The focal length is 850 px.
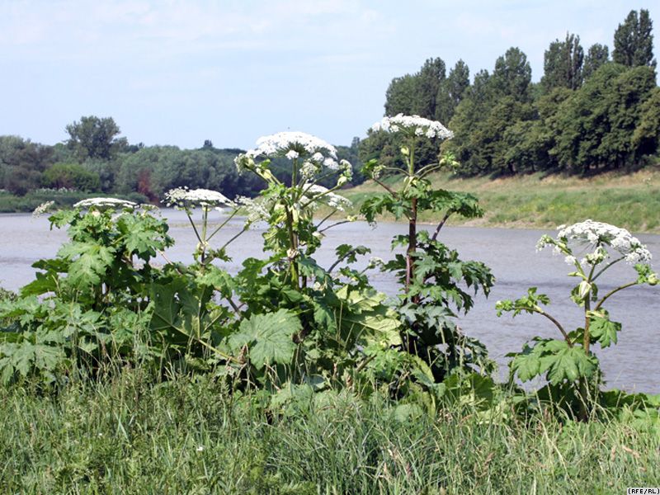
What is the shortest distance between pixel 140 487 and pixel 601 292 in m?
14.4

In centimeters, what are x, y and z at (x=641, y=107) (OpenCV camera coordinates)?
(2186, -982, 5969)

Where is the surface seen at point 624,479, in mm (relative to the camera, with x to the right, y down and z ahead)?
(1186, 934, 3420)

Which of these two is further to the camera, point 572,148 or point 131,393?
point 572,148

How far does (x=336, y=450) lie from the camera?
136 inches

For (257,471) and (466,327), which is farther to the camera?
(466,327)

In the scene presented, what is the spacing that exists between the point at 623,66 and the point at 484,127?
1339 cm

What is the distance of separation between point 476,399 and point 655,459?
3.92 ft

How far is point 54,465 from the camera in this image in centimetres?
344

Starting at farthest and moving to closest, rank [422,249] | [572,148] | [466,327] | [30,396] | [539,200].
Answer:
[572,148] → [539,200] → [466,327] → [422,249] → [30,396]

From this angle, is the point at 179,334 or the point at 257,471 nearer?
the point at 257,471

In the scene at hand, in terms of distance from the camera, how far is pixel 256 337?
4.47 m

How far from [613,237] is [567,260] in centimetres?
36

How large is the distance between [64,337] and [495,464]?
254cm

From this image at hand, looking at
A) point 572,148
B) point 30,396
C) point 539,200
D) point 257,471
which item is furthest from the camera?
point 572,148

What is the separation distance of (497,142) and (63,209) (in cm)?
6820

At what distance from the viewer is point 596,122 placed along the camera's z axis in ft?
204

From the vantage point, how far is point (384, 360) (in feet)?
15.0

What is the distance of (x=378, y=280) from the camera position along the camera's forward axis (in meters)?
16.3

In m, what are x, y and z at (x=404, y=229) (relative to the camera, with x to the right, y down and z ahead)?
(3.75, -0.89, 42.69)

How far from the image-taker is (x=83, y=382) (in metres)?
4.30

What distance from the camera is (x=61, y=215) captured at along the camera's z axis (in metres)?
5.33

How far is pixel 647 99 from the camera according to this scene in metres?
60.6
